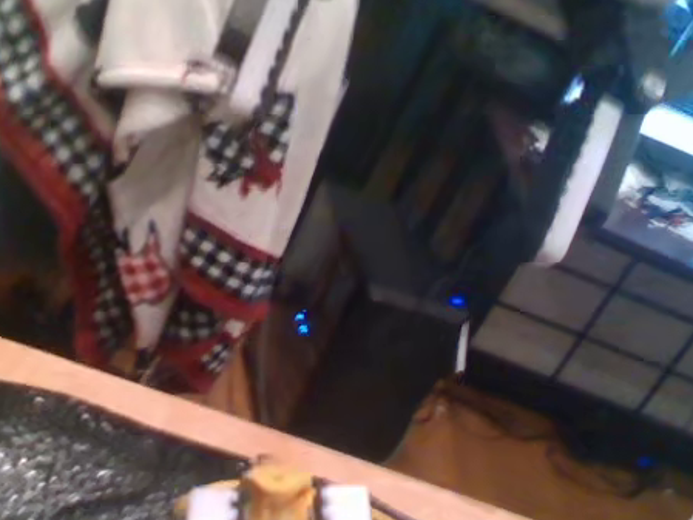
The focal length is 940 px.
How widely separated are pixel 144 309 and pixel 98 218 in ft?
0.453

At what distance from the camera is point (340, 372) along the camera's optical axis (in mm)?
1865

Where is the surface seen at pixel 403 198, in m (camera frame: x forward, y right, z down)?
(2.621, 0.158, -0.170)

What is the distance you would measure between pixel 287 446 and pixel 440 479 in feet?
4.970

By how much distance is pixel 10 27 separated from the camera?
41.30 inches

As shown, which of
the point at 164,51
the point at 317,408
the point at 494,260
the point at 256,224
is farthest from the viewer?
the point at 494,260

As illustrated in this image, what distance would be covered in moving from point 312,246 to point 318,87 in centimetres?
99.0

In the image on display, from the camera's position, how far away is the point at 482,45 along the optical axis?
2516 millimetres

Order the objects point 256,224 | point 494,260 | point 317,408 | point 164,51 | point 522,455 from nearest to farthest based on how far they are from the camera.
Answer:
1. point 164,51
2. point 256,224
3. point 317,408
4. point 494,260
5. point 522,455

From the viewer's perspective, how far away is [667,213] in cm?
216.0

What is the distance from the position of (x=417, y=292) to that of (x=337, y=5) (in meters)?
0.874

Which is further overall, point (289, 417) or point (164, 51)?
point (289, 417)

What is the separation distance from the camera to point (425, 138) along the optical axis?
2.630m

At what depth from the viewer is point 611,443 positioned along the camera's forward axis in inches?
108.36

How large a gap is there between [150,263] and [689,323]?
1816 millimetres

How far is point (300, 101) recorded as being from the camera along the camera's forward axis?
44.35 inches

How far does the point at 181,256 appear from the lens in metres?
1.200

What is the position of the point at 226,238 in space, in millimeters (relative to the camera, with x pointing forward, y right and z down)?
(1179, -151, -27)

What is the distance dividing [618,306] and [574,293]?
12.4 centimetres

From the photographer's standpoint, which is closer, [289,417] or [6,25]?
[6,25]

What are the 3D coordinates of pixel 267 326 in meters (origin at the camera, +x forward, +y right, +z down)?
(2.192, -0.184, 0.155)

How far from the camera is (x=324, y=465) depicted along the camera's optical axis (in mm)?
761
